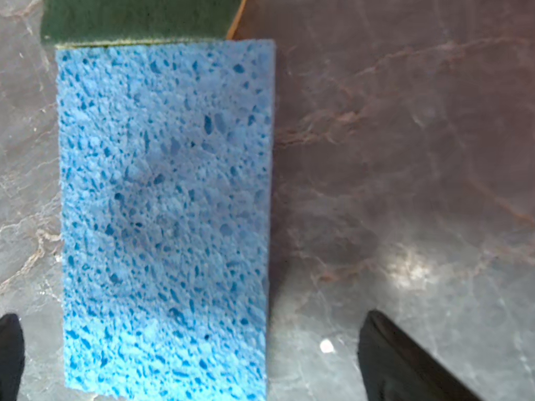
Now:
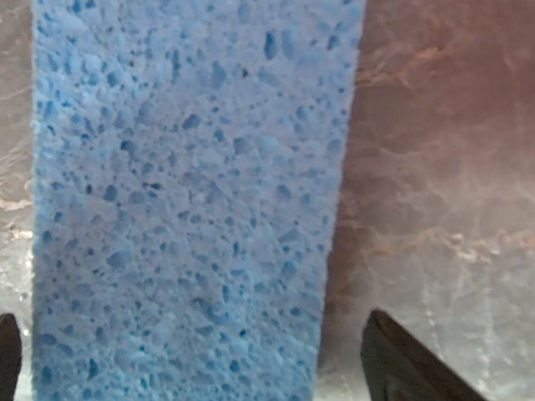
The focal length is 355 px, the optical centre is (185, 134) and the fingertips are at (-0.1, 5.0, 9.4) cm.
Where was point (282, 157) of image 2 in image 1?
[223, 203]
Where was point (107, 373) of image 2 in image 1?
[114, 363]
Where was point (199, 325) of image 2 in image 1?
[174, 330]
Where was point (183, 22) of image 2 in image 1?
[149, 112]
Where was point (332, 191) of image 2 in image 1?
[262, 228]
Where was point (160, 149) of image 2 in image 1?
[140, 199]
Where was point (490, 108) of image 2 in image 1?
[406, 158]
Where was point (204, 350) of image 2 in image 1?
[180, 349]
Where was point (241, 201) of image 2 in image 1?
[197, 236]
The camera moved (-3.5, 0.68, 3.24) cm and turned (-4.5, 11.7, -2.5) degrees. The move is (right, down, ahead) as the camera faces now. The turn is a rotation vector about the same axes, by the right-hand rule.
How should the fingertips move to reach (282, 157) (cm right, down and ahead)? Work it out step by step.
In image 1: (223, 203)
Lens distortion: small
With the camera's turn undone = (223, 203) rotated by (4.5, -11.7, 2.5) degrees = (148, 174)
Shift in x = 148 - 282 = -134 px
Pixels from centre = 148 - 185 = -37 px
Depth = (focal length * move right - pixels from centre * move ahead) / shift = (355 * (-3.5) - (-37) * 3.24) / (-134) = (-1242.5 - (-119.88)) / (-134) = -1122.62 / (-134) = 8.4 cm
Right of the camera = (x - centre x) * depth / focal length = (282 - 185) * 8.4 / 355 = 2.3 cm
Down from the camera = (y - centre y) * depth / focal length = (157 - 134) * 8.4 / 355 = 0.5 cm
From the fingertips = (right, down, depth) - fingertips = (2.3, 0.5, 8.4) - (-0.1, 5.0, 9.4) = (2.4, -4.5, -1.0) cm
Would the fingertips close on that exact spot? no
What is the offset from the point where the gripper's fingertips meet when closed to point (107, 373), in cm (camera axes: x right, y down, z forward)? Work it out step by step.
In image 1: (114, 363)
Lens distortion: small
With the camera's turn undone = (114, 363) rotated by (4.5, -11.7, 2.5) degrees = (30, 334)
Shift in x = 30 - 107 = -77 px
Pixels from centre = 30 - 185 = -155 px
Depth = (focal length * move right - pixels from centre * move ahead) / shift = (355 * (-3.5) - (-155) * 3.24) / (-77) = (-1242.5 - (-502.2)) / (-77) = -740.3 / (-77) = 9.6 cm
Right of the camera: about -2.1 cm
Down from the camera: about 6.1 cm
From the fingertips = (right, down, depth) - fingertips = (-2.1, 6.1, 9.6) - (-0.1, 5.0, 9.4) = (-2.0, 1.1, 0.2) cm
Would the fingertips close on that exact spot? yes
